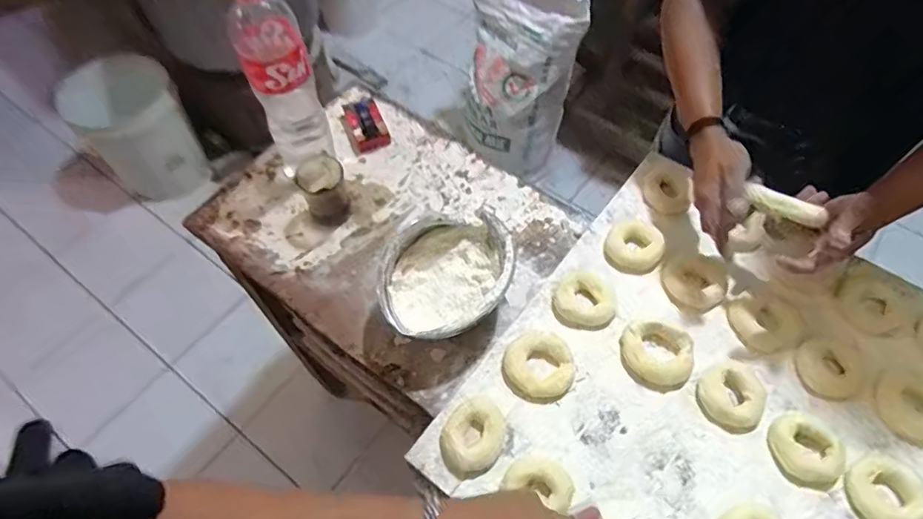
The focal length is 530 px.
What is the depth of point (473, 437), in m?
0.57
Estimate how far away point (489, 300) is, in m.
0.67
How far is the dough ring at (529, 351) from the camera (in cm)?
62.2
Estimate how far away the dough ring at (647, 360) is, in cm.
62.5
